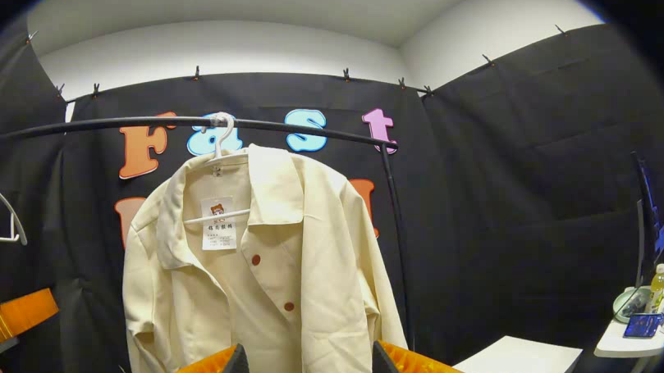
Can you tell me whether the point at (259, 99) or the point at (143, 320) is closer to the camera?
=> The nearer one is the point at (143, 320).
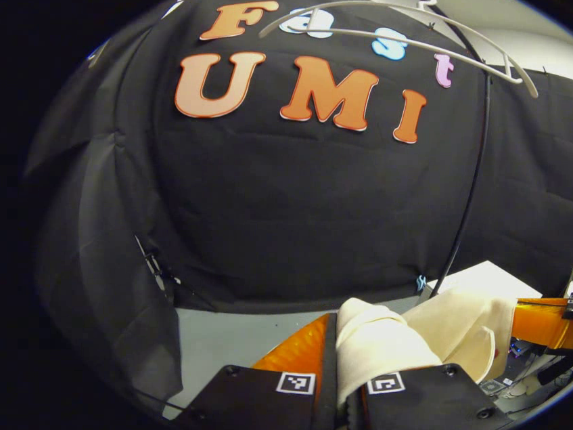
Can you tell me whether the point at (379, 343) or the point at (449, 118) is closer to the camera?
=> The nearer one is the point at (379, 343).
